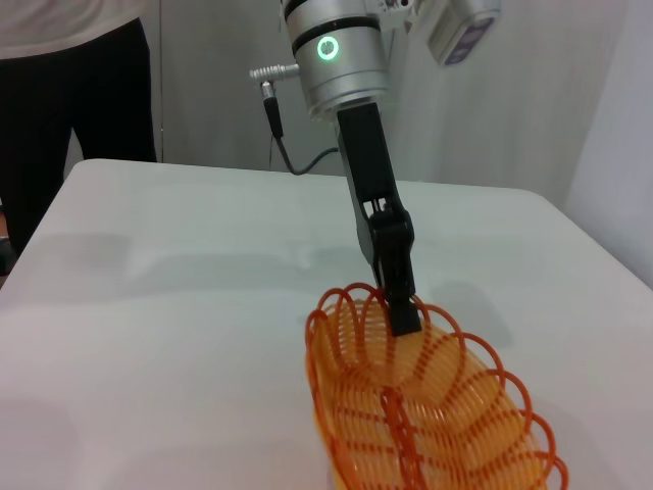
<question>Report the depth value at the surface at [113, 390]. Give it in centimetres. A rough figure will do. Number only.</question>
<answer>42</answer>
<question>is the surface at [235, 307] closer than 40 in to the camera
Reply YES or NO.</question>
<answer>YES</answer>
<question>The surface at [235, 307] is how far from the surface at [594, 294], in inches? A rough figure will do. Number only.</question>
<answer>15</answer>
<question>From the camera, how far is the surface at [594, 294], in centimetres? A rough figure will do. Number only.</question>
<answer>65</answer>
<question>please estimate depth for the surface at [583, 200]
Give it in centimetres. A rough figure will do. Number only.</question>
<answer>85</answer>
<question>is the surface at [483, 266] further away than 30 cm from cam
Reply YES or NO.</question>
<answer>YES</answer>
